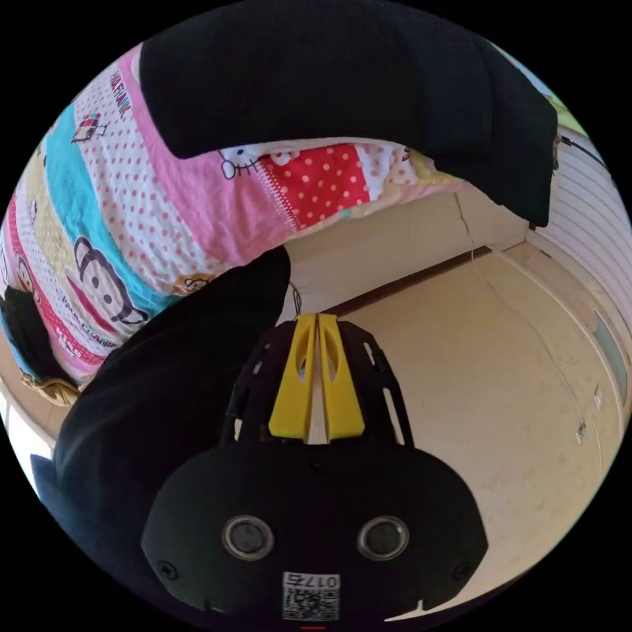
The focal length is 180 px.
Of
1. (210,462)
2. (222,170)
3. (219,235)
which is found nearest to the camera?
(210,462)

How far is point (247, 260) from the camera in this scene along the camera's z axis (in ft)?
0.810

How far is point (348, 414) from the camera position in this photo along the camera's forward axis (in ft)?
0.208

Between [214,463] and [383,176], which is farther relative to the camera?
[383,176]

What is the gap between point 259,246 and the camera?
0.761 feet

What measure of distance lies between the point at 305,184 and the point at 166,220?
17.1 centimetres

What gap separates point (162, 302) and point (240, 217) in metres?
0.176

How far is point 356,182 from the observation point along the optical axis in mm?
188

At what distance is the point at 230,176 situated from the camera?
5.74 inches

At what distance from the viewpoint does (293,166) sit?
0.159 metres

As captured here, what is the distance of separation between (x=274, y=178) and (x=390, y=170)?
0.147m

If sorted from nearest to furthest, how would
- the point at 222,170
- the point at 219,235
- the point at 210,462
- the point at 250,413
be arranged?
the point at 210,462 < the point at 250,413 < the point at 222,170 < the point at 219,235

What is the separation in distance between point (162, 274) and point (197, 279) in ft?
0.164

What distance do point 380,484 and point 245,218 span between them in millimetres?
245

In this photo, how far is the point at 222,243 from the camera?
0.200 meters

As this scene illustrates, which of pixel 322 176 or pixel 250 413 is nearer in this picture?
pixel 250 413

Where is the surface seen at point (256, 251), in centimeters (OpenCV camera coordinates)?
(-8.3, -10.0, 23.8)

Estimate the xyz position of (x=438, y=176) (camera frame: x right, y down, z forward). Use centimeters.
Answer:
(19.4, -23.1, 19.5)

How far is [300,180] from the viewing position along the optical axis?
0.173m

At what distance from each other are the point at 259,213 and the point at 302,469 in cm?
23.2

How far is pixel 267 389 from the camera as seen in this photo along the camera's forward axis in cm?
7.2

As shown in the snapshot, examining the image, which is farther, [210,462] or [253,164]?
[253,164]

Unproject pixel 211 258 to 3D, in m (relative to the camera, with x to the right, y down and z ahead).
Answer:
(-0.135, -0.084, 0.208)
